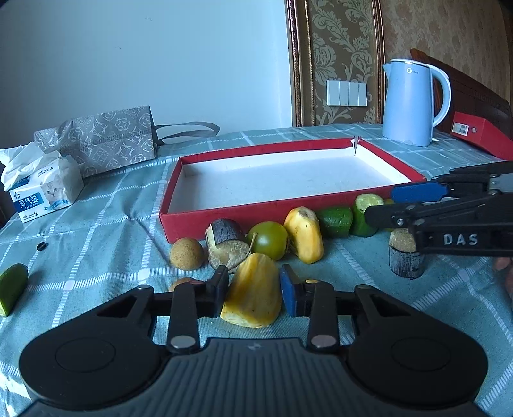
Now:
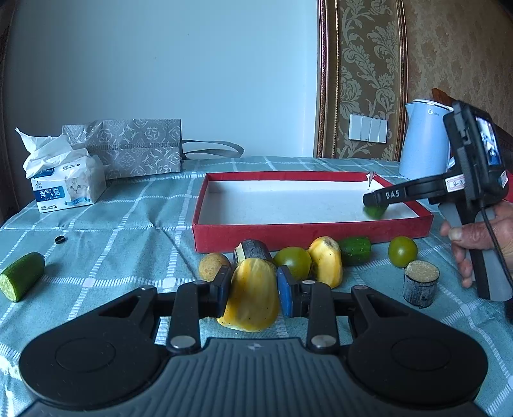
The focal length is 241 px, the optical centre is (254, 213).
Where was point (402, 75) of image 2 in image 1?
[377, 37]
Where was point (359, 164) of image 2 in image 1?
[340, 129]
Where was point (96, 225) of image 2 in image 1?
[74, 225]
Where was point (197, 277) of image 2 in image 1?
[170, 265]
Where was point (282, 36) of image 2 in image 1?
[248, 10]
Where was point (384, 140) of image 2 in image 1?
[364, 103]
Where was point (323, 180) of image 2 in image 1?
[301, 149]
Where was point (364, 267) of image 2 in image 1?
[347, 236]
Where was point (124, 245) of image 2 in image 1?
[101, 241]
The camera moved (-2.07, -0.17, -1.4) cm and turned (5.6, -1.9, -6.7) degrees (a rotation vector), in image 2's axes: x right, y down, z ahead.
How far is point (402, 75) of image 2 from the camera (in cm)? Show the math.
Match in image 1: (377, 37)
Lens distortion: too large to triangulate
Depth by eye ≈ 68.3 cm
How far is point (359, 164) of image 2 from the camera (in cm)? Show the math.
Match in image 1: (340, 129)
Lens distortion: too large to triangulate
Depth by eye ≈ 65.9 cm
